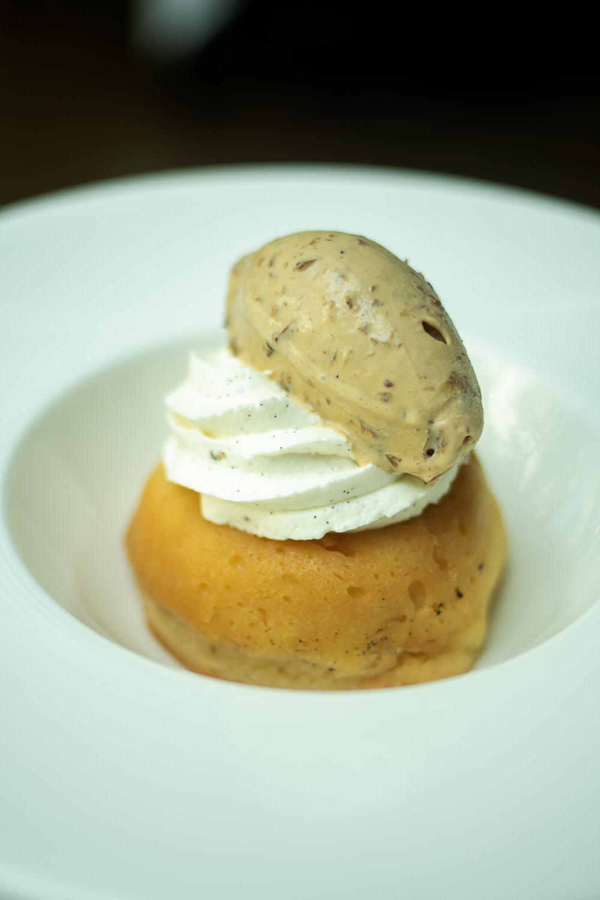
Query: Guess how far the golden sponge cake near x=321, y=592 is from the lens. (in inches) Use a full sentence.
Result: From the viewpoint of this photo, the golden sponge cake near x=321, y=592 is 9.1 inches away.
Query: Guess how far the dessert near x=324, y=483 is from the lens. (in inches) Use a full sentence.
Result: From the viewpoint of this photo, the dessert near x=324, y=483 is 8.7 inches away.
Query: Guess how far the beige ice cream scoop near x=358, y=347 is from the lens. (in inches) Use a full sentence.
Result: From the viewpoint of this photo, the beige ice cream scoop near x=358, y=347 is 8.4 inches away.
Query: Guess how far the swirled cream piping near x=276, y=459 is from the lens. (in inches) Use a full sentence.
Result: From the viewpoint of this photo, the swirled cream piping near x=276, y=459 is 8.9 inches away.
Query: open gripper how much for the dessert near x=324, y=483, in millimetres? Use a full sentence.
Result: To fit around the dessert near x=324, y=483, the fingers should spread 63 millimetres.
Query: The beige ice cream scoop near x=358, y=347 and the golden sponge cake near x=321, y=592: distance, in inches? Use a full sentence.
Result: As the crow flies, the beige ice cream scoop near x=358, y=347 to the golden sponge cake near x=321, y=592 is 1.9 inches.
